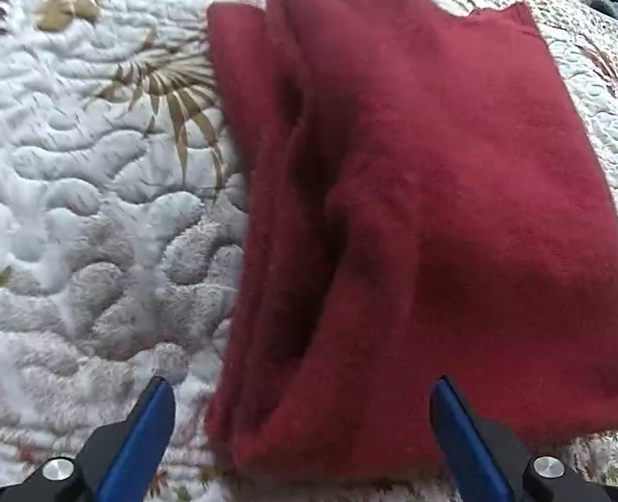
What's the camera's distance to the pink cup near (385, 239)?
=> Not in view
Does this frame include the bed?
=> Yes
Do you have the red sweater in sight?
=> Yes
